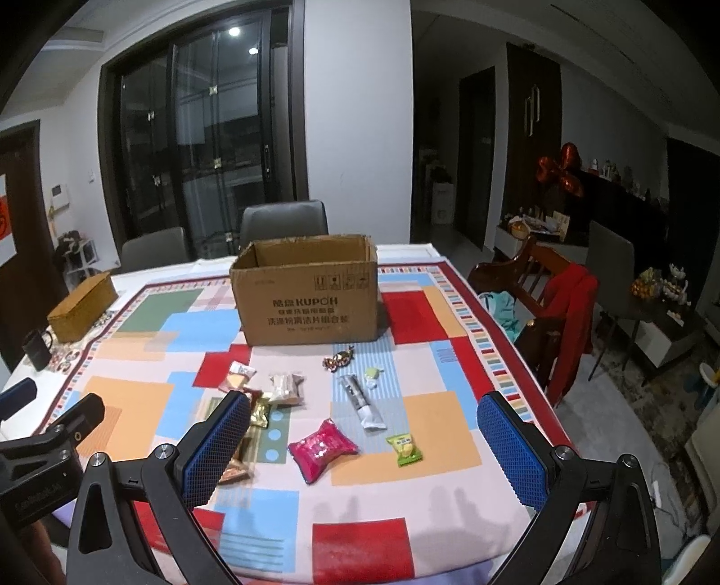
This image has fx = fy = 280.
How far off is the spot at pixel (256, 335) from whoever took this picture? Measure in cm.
45.4cm
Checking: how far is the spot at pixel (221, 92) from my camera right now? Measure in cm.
112.4cm
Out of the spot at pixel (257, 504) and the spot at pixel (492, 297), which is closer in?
the spot at pixel (257, 504)
